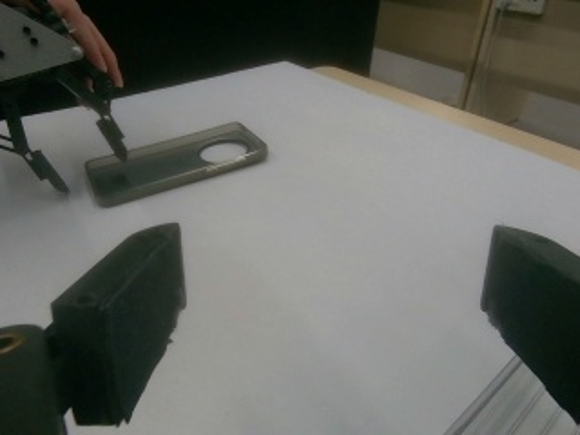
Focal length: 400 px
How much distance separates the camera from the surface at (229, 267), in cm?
approximately 27.4 centimeters
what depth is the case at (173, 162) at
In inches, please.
approximately 15.5 inches
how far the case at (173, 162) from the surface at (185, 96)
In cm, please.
approximately 19.0 centimeters
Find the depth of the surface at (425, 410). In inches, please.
approximately 7.4 inches
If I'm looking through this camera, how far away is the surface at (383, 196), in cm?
approximately 34.2 centimeters
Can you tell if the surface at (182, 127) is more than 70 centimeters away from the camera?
no
